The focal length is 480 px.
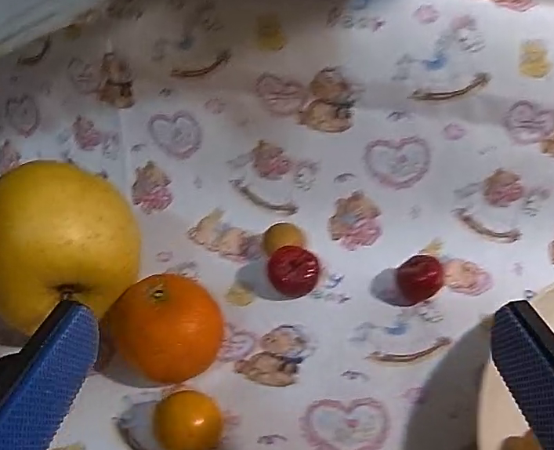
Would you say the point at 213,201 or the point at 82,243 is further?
the point at 213,201

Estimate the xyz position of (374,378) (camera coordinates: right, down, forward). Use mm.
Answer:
(43, 70, 207)

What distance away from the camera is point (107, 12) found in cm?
24.9

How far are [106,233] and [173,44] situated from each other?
4.45 inches

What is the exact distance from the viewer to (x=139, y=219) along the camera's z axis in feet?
1.00

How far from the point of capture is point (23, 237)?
0.18 meters

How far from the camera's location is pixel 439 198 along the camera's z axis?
0.26 m

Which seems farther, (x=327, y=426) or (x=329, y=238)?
(x=329, y=238)

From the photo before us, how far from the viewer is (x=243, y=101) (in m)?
0.26

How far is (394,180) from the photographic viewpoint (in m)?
0.26

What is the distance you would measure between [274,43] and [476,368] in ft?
0.61

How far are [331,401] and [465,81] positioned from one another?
0.16 meters

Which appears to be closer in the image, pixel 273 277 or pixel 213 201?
pixel 273 277

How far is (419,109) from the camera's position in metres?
0.23

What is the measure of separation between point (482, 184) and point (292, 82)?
11.6 centimetres

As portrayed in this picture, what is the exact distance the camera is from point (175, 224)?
30.0cm

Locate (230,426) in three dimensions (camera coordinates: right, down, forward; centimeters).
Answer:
(-2.0, 8.6, 19.1)

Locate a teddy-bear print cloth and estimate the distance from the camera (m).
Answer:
[373,176], 0.260 m
